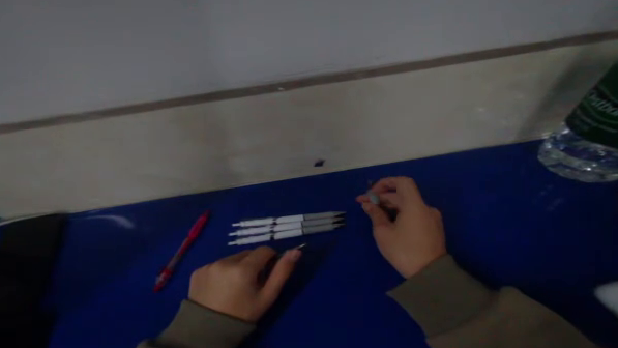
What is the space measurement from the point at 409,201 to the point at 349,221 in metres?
0.100

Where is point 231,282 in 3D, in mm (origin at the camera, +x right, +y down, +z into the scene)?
(-69, 127, 294)

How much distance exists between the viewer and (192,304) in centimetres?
30.6

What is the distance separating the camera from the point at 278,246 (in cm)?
40.0

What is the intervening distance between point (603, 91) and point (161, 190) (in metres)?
0.559

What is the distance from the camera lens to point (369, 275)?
0.380 meters

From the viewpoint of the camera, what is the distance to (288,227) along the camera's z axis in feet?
1.365

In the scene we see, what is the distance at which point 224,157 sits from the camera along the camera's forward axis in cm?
44.9

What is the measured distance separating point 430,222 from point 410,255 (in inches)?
1.84

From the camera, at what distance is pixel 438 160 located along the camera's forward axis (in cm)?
53.7

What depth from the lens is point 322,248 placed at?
0.401 m

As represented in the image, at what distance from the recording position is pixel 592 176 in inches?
18.97

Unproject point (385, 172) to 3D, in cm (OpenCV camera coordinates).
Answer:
(11.4, -0.2, 52.8)

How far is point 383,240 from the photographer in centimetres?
34.8

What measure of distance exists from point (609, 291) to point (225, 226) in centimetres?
40.4

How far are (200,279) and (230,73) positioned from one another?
278 millimetres

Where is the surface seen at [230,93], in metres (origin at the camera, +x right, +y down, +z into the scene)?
(-0.085, -0.115, 0.359)
